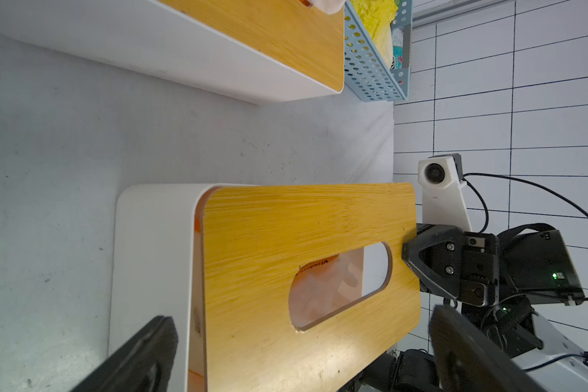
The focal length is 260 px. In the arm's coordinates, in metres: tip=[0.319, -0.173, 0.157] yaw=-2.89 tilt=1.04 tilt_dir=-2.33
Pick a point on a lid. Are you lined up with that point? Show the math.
Lid: at (285, 265)
Where the gripper would land, going straight down: (227, 300)
Offset right in the image ≈ 0.035 m
Offset up in the image ≈ 0.008 m
Image right, in the arm's axes = (cos(yaw), sin(yaw)) = (cos(-2.89), sin(-2.89)) = (-0.969, -0.249)
Image up, in the arm's axes = (-sin(yaw), cos(yaw)) = (0.249, -0.969)
Move = offset right · image right + offset up · image up = 0.035 · (-0.969, -0.249) + 0.008 · (0.249, -0.969) = (-0.032, -0.016) m
Goal = tip + move = (0.319, -0.173) + (-0.032, -0.016) = (0.287, -0.189) m
Distance to move = √((-0.032)² + (-0.016)²) = 0.036 m
Lined up (within 0.02 m)? 0.036 ≥ 0.02, so no
